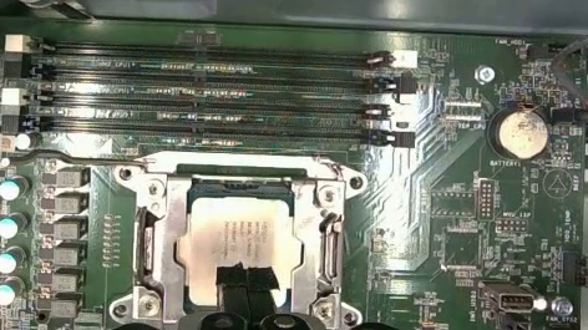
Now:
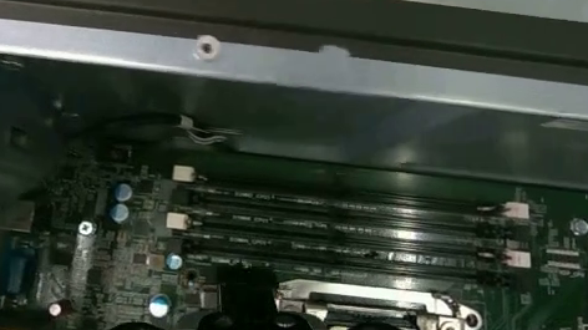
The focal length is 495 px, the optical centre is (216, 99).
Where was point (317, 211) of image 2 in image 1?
[183, 76]
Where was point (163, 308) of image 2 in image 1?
[14, 189]
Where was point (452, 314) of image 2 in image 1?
[334, 177]
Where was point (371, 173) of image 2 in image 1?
[246, 30]
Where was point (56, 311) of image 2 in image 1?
out of view
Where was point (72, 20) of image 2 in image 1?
out of view
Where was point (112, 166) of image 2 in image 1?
out of view
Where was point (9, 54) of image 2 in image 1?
out of view
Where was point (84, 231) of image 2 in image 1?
out of view
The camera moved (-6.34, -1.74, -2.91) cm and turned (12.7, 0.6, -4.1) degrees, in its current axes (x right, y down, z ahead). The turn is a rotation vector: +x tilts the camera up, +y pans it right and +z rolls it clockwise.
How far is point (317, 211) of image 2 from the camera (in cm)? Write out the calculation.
In image 1: (183, 76)
Lens distortion: small
Without the rotation = (183, 76) rotated by (-12.7, -0.6, 4.1) degrees = (175, 184)
Disparity in x = 175 - 317 = -142 px
Pixels from centre = 175 - 216 = -41 px
Depth = (focal length * move right - pixels from centre * move ahead) / disparity = (495 * (-6.34) - (-41) * (-2.91)) / (-142) = (-3138.3 - 119.31) / (-142) = -3257.61 / (-142) = 22.9 cm
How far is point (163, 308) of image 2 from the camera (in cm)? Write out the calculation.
In image 1: (14, 189)
Lens distortion: small
Without the rotation = (14, 189) rotated by (-12.7, -0.6, 4.1) degrees = (-16, 293)
Disparity in x = -16 - 163 = -179 px
Pixels from centre = -16 - 216 = -232 px
Depth = (focal length * move right - pixels from centre * move ahead) / disparity = (495 * (-6.34) - (-232) * (-2.91)) / (-179) = (-3138.3 - 675.12) / (-179) = -3813.42 / (-179) = 21.3 cm
